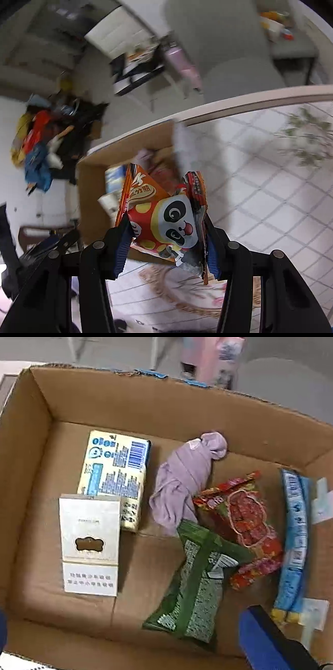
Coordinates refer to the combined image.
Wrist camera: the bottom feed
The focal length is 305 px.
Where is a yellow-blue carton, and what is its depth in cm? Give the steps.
Pixel: (117, 476)
Edges: (81, 474), (144, 486)
Apparent size = sqrt((144 - 81)^2 + (486 - 474)^2) = 64 px
Real size ≈ 6.3 cm
Depth = focal length * real size / apparent size = 305 * 6.3 / 64 = 30.0 cm
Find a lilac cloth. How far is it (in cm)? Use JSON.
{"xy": [189, 476], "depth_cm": 30.2}
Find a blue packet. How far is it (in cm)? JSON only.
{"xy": [296, 546], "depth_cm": 28.3}
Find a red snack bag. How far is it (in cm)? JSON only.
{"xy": [243, 527], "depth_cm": 29.5}
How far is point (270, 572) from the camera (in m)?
0.32
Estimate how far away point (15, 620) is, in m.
0.30
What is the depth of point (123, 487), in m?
0.29
